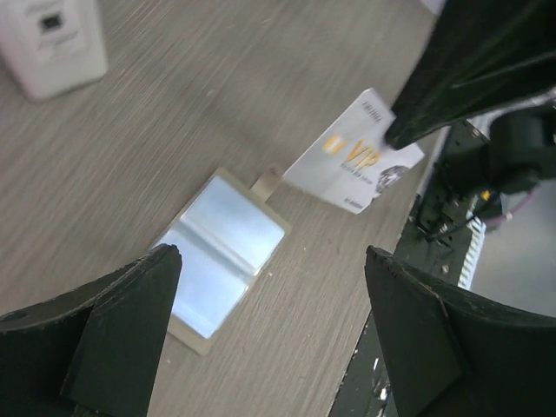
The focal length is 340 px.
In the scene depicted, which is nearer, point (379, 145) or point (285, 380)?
point (379, 145)

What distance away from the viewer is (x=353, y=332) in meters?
0.384

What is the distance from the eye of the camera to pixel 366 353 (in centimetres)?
38.4

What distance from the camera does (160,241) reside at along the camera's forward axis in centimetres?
32.0

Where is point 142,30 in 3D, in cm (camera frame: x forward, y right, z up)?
(36.4, -14.7, 19.3)

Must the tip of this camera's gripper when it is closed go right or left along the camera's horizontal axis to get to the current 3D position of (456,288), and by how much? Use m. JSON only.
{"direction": "right", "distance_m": 0.051}

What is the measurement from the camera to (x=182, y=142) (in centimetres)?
35.5

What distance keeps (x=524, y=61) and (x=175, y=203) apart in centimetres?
29.2

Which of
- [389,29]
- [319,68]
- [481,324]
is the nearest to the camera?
[481,324]

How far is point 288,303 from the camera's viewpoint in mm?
362

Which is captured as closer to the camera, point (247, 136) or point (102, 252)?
point (102, 252)

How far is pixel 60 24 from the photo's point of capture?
24.8cm

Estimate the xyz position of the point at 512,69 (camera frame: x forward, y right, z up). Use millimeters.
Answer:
(142, 98, 59)

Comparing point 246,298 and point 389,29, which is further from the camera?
point 389,29

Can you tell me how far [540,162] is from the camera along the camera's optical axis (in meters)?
0.347

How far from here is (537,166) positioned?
35.3cm

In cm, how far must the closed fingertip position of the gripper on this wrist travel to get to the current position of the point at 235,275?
19.9

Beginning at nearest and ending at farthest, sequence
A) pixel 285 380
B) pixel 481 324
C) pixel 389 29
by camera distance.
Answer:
1. pixel 481 324
2. pixel 285 380
3. pixel 389 29

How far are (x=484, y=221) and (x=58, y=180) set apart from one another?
53.8 cm

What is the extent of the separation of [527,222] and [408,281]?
55.9 centimetres

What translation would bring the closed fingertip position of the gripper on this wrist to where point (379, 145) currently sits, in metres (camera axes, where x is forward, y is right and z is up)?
(0.018, 0.053, 0.050)

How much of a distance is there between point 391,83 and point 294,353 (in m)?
0.383

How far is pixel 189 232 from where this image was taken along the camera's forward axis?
0.333 metres

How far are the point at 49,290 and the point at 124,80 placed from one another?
0.699ft

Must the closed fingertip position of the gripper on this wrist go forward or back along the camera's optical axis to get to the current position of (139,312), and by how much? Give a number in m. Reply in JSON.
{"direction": "back", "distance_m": 0.047}

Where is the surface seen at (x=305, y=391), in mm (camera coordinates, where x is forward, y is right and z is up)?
(350, 27, -187)

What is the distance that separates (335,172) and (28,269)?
0.903 ft
